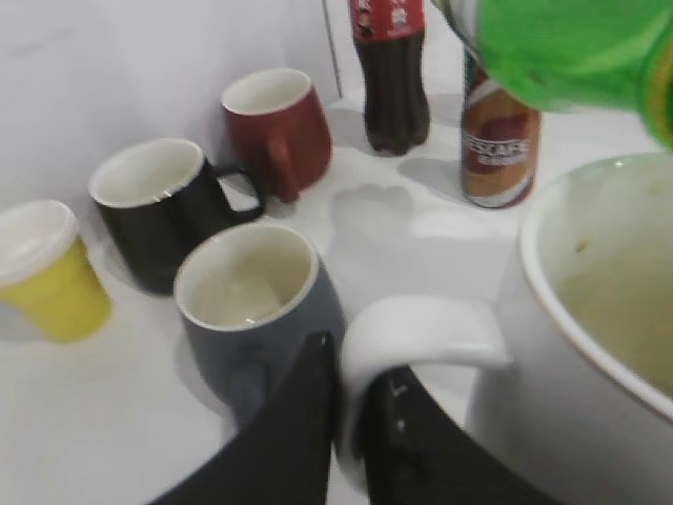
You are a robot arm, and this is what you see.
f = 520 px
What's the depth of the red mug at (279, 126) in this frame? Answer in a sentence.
The distance between the camera and the red mug at (279, 126) comes out to 16.1 inches.
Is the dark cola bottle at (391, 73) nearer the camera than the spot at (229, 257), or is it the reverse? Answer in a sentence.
Checking the dark cola bottle at (391, 73) against the spot at (229, 257), the one with less depth is the spot at (229, 257).
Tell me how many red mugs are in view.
There is one red mug.
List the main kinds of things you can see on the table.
Mugs, a cola bottle, a Nescafe drink and a yellow cup
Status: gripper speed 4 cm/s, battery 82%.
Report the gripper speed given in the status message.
4 cm/s
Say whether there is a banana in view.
No, there is no banana in view.
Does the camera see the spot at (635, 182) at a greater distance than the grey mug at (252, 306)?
no
